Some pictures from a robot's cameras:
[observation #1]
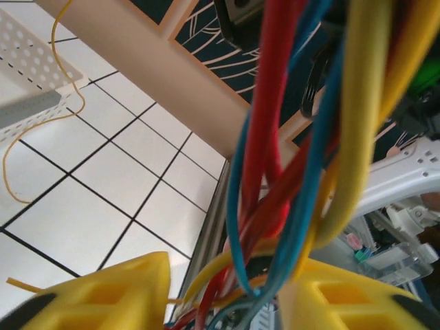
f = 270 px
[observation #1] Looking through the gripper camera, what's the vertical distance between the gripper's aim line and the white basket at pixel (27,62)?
Up by 37 millimeters
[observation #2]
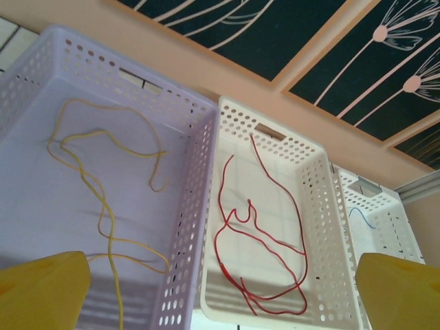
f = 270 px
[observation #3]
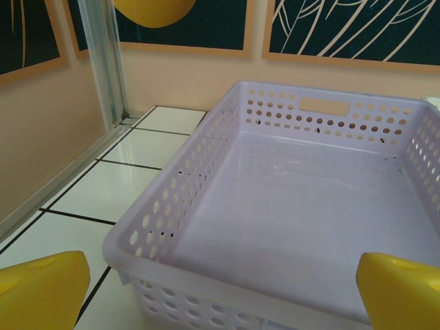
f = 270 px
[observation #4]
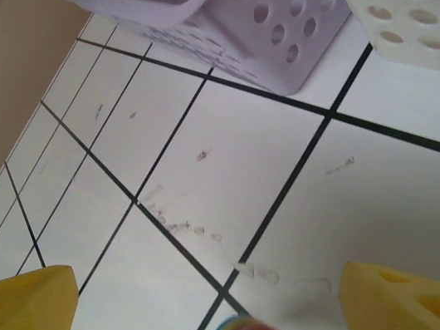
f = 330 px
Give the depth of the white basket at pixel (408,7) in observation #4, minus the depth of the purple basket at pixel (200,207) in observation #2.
-236 millimeters
